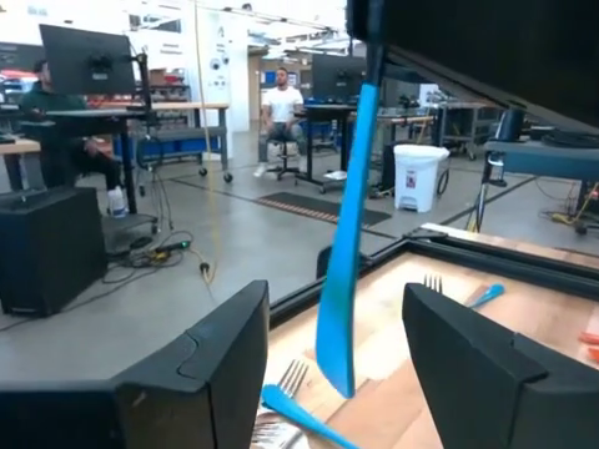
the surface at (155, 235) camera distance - 322 centimeters
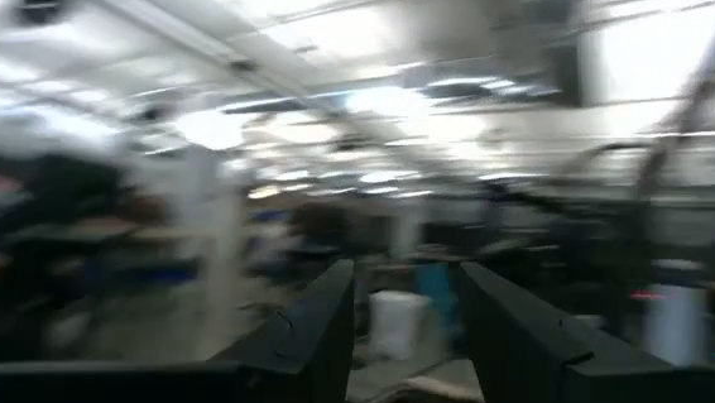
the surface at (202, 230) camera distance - 467 centimeters
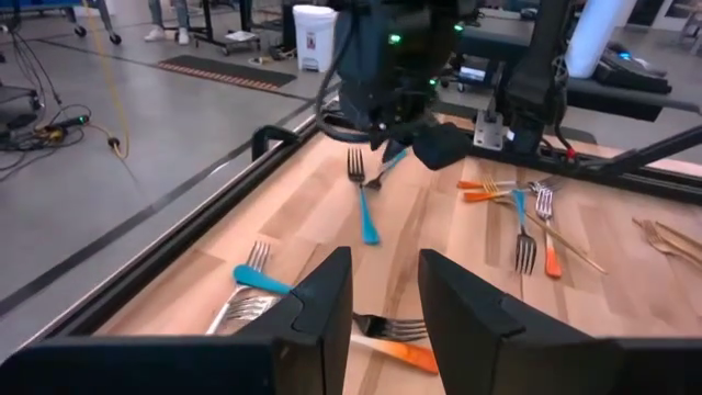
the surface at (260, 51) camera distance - 423 centimeters
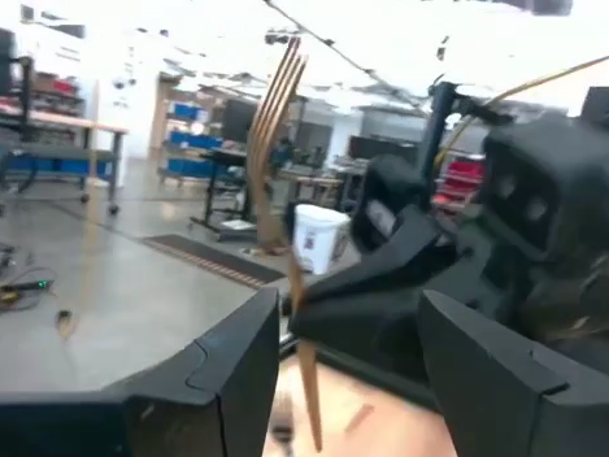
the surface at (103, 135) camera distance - 478 centimeters
